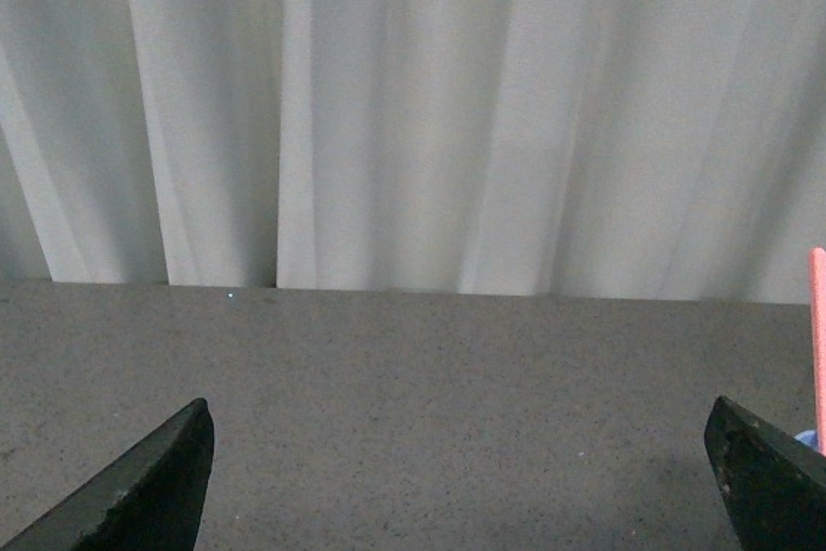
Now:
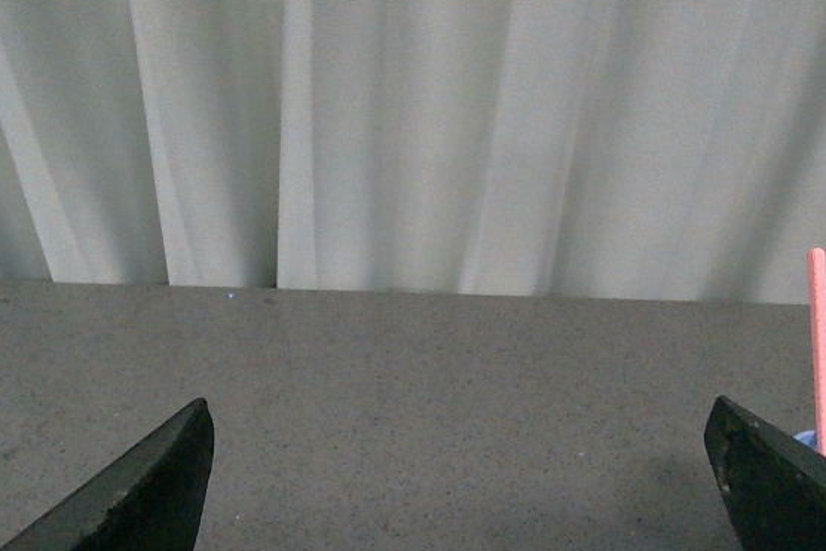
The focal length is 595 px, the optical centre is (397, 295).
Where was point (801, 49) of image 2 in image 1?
[802, 48]
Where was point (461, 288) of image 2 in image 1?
[461, 288]
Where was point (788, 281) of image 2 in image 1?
[788, 280]
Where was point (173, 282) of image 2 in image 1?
[172, 282]
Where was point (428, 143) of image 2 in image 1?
[428, 142]
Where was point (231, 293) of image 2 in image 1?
[230, 292]
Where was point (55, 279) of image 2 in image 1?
[55, 279]
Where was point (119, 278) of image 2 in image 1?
[118, 277]
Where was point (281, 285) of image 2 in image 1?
[281, 285]
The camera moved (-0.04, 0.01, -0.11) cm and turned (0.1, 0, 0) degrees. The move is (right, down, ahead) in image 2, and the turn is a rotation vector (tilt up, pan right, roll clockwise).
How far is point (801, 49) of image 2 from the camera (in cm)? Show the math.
Match in image 1: (802, 48)
Lens distortion: small
Without the rotation = (802, 48) rotated by (-0.1, 0, 0) degrees = (802, 49)
Disparity in x = 802 - 801 = 1 px, too small to triangulate
Estimated depth ≈ 53.6 cm
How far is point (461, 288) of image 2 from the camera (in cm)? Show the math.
Match in image 1: (461, 288)
Lens distortion: small
Without the rotation = (461, 288) rotated by (-0.1, 0, 0) degrees = (461, 289)
Disparity in y = 289 - 288 = 1 px, too small to triangulate
Estimated depth ≈ 68.0 cm
